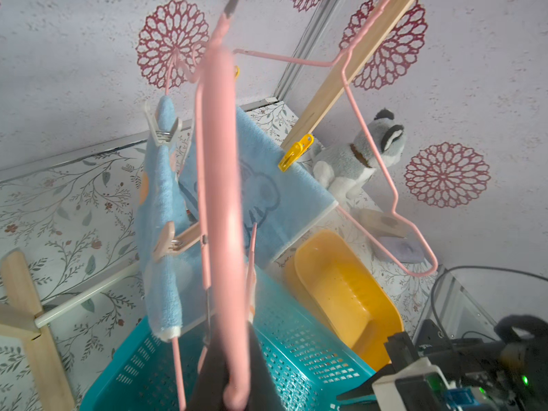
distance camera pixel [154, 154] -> 9.2 inches
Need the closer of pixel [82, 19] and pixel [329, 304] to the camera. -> pixel [82, 19]
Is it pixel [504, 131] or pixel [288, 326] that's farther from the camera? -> pixel [504, 131]
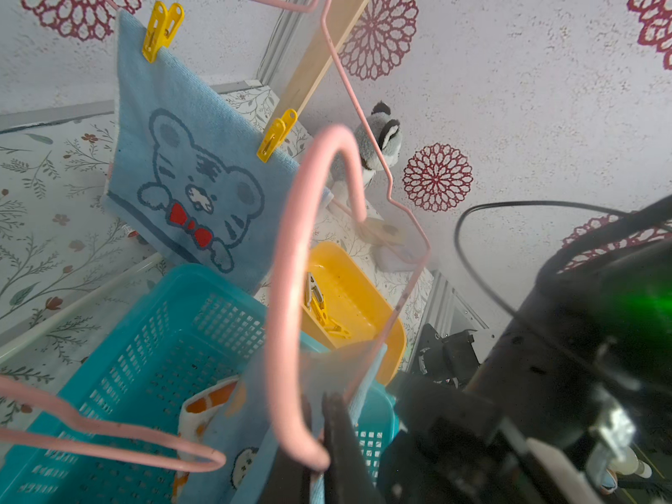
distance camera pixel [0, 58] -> 13.3 inches
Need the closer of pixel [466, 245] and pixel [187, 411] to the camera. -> pixel [187, 411]
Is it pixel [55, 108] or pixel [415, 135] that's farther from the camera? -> pixel [415, 135]
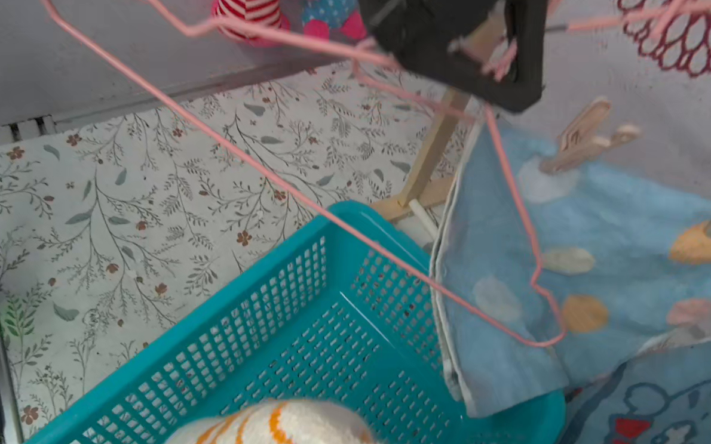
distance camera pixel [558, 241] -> 13.1 inches
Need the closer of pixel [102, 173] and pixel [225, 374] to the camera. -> pixel [225, 374]
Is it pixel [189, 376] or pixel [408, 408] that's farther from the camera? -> pixel [408, 408]
